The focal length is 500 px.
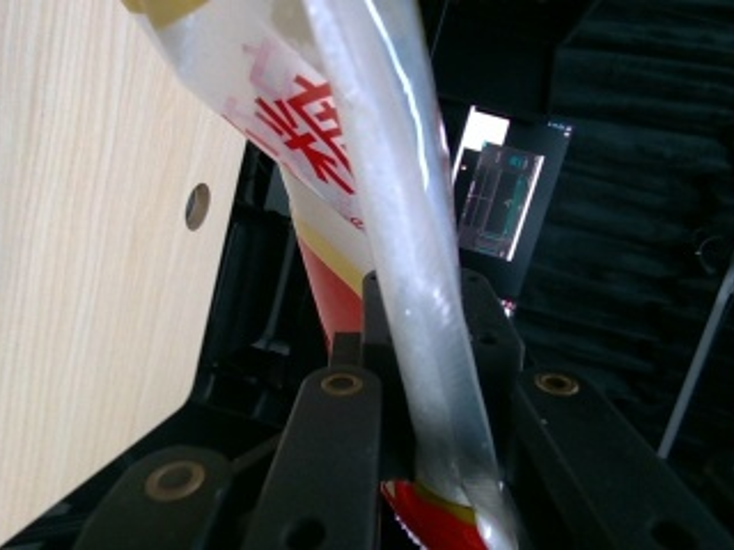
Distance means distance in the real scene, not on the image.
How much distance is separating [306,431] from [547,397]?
0.033 metres

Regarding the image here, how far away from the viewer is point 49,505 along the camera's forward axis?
1.321 feet

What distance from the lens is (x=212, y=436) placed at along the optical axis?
1.359 metres

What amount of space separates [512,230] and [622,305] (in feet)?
2.077

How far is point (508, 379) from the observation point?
0.255 ft

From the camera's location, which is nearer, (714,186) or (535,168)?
(535,168)

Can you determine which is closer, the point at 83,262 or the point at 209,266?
the point at 83,262

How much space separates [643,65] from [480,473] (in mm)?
2122

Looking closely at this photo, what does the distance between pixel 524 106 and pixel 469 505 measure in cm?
168.0

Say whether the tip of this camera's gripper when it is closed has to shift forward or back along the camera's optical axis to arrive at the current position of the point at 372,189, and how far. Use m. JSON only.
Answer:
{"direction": "back", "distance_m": 0.044}

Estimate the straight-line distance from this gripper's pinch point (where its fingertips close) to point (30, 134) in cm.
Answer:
27.8

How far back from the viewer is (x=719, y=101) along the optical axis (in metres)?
1.765

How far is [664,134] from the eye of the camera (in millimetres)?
1800

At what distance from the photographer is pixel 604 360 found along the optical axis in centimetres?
196.1

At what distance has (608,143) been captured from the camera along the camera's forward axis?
182.9 cm

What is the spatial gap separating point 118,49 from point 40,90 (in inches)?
2.81

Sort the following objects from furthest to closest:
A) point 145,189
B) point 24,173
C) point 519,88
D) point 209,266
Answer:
1. point 519,88
2. point 209,266
3. point 145,189
4. point 24,173

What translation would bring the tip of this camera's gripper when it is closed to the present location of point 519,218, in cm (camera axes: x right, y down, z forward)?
(49.3, -19.2, 152.3)

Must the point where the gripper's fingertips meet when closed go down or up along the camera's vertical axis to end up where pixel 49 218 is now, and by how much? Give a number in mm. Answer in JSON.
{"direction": "up", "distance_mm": 42}

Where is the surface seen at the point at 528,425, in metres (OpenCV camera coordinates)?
(0.021, 0.020, 0.065)

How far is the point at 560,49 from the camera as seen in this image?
1.667 meters

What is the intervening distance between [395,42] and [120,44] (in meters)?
0.340

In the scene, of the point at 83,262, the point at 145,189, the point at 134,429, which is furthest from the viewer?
the point at 134,429

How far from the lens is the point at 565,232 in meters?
1.895

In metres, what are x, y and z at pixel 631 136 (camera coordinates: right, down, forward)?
(0.981, -0.514, 1.815)

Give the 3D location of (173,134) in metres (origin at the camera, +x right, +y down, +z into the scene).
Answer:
(-0.164, -0.120, 0.425)

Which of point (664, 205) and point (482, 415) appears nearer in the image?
point (482, 415)
